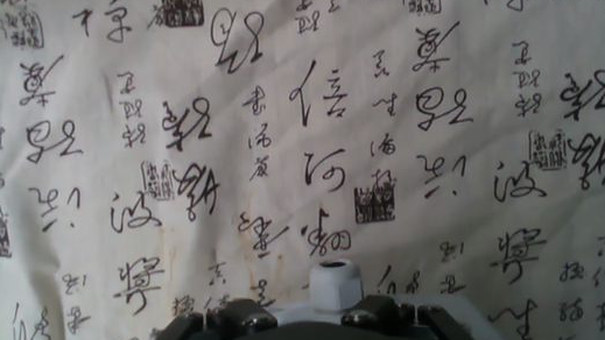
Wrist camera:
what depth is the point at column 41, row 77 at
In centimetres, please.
~40.6 cm
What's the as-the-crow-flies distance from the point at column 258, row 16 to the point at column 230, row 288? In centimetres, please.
~20.9 cm
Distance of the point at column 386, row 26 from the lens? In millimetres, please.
~394 mm
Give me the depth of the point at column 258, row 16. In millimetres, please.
~391 mm
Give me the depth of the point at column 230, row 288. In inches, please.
~16.3 in
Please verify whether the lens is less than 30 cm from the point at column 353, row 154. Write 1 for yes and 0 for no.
0
